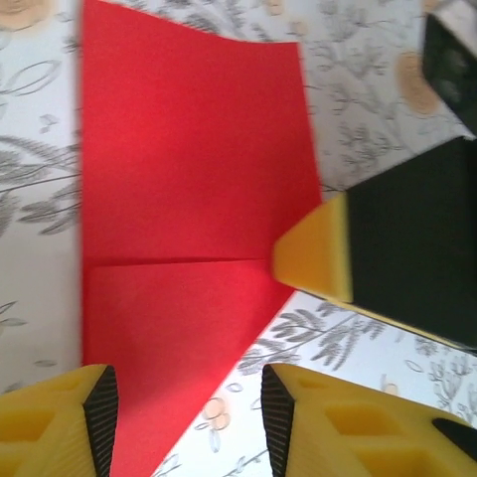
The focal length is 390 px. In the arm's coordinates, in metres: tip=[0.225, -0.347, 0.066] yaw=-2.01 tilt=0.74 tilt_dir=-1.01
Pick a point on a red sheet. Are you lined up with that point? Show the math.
Red sheet: pixel (200, 168)
Spot straight below the gripper: (129, 356)
Gap right in the picture ≈ 0.027 m
Gap up in the picture ≈ 0.071 m
Picture right, in the arm's axes = (cos(yaw), sin(yaw)) = (cos(-2.01), sin(-2.01)) = (-0.425, -0.905)
Picture up, in the arm's axes = (-sin(yaw), cos(yaw)) = (0.905, -0.425)
Move = gap right × picture right + gap up × picture up = 0.027 × (-0.425, -0.905) + 0.071 × (0.905, -0.425) = (0.053, -0.055) m
Target = tip + move = (0.225, -0.347) + (0.053, -0.055) = (0.278, -0.402) m
Distance to move = √(0.053² + (-0.055)²) = 0.076 m
Lined up (within 0.02 m)? 0.076 ≥ 0.02, so no
